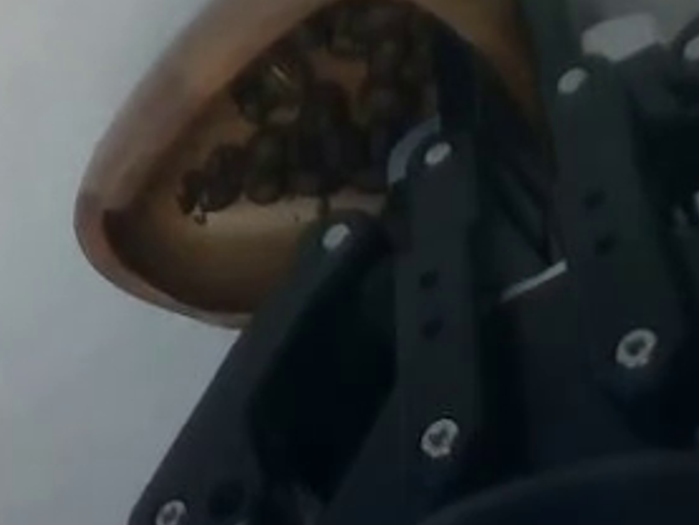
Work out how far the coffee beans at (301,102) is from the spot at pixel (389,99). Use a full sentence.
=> The real-world distance between the coffee beans at (301,102) and the spot at pixel (389,99) is approximately 1.5 centimetres.
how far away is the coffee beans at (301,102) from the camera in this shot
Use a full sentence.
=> The z-distance from the camera to the coffee beans at (301,102) is 26.4 centimetres.
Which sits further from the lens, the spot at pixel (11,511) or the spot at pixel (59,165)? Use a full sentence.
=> Depth comparison of the spot at pixel (59,165) and the spot at pixel (11,511): the farther is the spot at pixel (11,511).
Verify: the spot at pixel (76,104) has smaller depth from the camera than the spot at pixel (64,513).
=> Yes.
